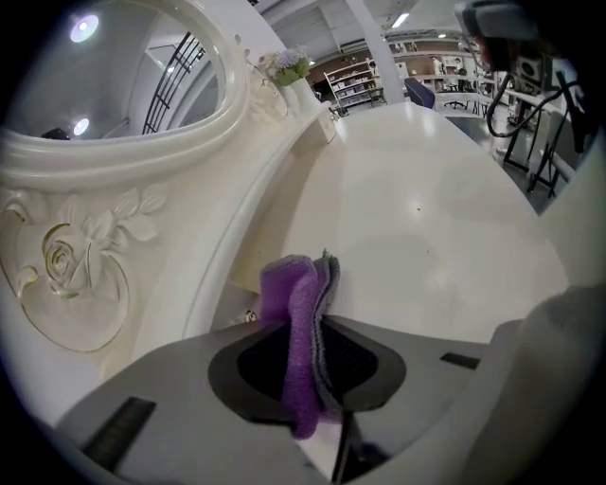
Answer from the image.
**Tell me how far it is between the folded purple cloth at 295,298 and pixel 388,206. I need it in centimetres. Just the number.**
13.8

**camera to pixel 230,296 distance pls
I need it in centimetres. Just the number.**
8.9

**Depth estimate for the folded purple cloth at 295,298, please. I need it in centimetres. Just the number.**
10.1

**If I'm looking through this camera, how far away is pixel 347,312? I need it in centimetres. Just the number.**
11.0

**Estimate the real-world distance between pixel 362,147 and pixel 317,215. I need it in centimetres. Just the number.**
19.4

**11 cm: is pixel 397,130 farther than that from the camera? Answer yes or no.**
Yes.

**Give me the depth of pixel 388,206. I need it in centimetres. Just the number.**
14.6

